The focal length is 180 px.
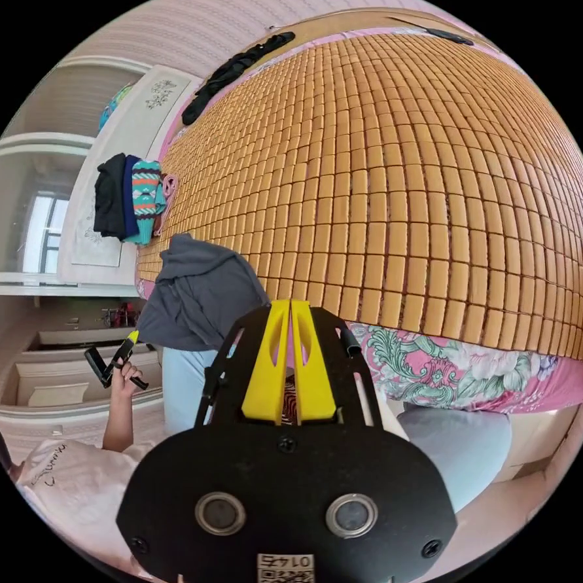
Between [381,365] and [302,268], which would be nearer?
[381,365]

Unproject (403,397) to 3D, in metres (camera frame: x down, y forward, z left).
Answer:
(0.122, 0.170, -0.133)

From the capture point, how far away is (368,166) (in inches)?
7.36

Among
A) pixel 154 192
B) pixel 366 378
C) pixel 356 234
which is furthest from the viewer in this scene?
pixel 154 192

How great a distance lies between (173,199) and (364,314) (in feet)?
2.310

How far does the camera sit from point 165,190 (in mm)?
513

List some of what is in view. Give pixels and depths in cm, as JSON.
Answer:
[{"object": "bamboo mat", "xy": [399, 176], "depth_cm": 16.7}]

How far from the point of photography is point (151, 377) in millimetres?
1631

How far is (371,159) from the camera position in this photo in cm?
18.4

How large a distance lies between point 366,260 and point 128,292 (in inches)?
50.77

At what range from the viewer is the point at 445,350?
14.0 cm

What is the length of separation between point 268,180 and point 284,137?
3.81 inches

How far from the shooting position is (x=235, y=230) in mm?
313

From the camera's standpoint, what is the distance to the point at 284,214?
253 millimetres

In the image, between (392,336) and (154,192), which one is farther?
(154,192)

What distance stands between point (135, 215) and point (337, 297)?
670mm

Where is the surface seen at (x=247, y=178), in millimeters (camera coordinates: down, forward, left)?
(-217, 309, 83)

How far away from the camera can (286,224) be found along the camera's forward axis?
0.253 m
